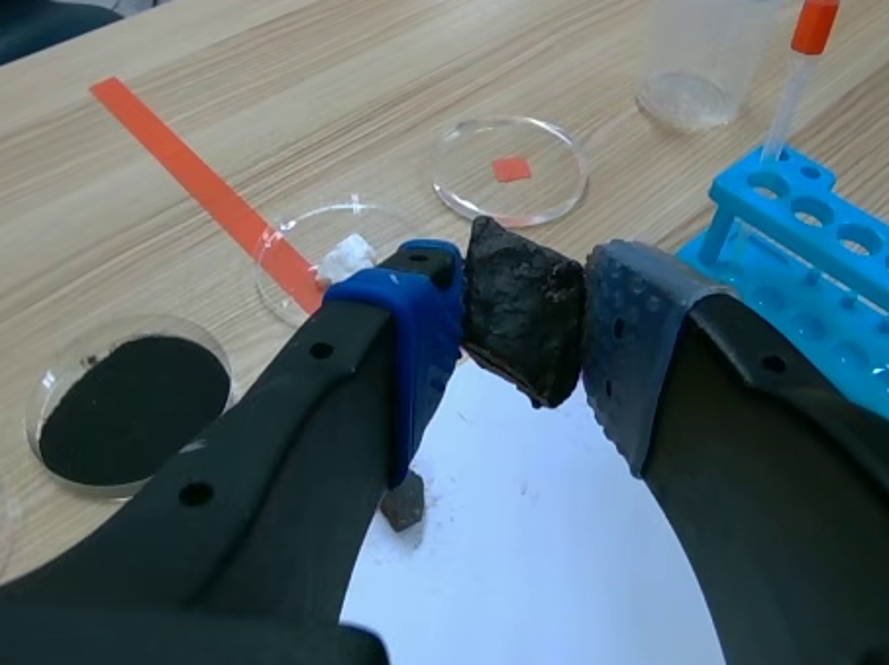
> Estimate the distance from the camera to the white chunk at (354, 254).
15.5 inches
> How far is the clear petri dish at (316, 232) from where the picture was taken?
16.3 inches
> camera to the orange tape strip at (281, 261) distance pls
15.8 inches
